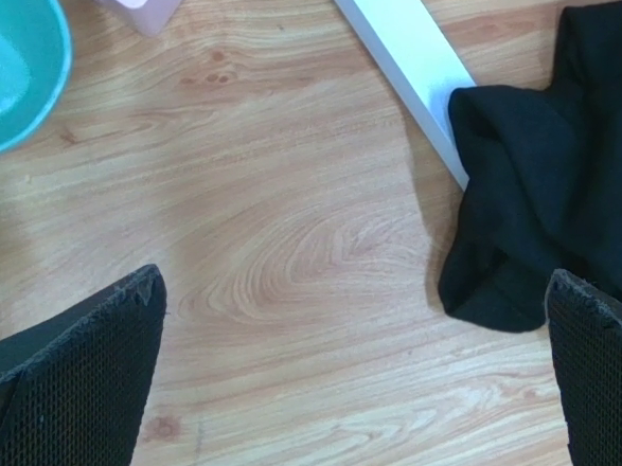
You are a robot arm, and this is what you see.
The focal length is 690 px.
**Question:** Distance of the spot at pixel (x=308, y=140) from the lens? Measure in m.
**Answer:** 0.337 m

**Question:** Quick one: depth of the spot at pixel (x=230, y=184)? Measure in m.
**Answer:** 0.332 m

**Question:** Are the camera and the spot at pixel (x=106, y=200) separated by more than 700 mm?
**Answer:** no

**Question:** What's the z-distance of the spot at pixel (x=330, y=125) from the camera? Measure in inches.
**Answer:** 13.3 in

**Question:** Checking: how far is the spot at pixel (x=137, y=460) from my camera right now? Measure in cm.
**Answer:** 33.0 cm

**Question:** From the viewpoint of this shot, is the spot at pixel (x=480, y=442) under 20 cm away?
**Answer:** no

